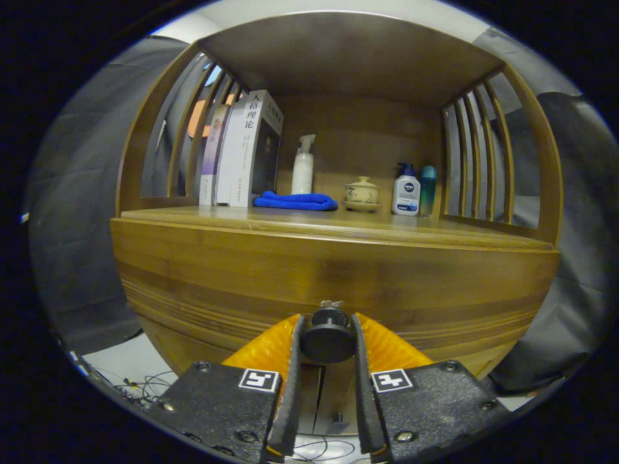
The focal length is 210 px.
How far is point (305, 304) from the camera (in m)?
0.142
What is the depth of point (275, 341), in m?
0.099
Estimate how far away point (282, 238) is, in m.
0.136
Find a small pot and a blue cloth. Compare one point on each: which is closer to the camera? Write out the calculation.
Small pot: at (362, 191), depth ~ 39.9 cm
Blue cloth: at (313, 202), depth ~ 34.8 cm
Compare the depths: 34.8 < 39.9
Closer to the camera: blue cloth
